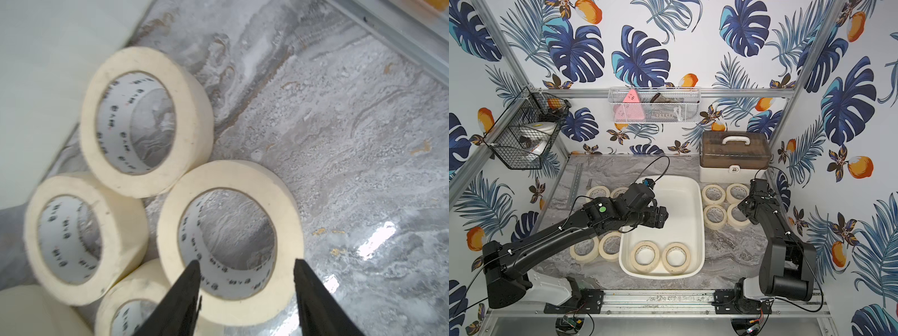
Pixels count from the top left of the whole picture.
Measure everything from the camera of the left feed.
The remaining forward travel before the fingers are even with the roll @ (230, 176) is 2.2in.
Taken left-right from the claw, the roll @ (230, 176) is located 0.6in left.
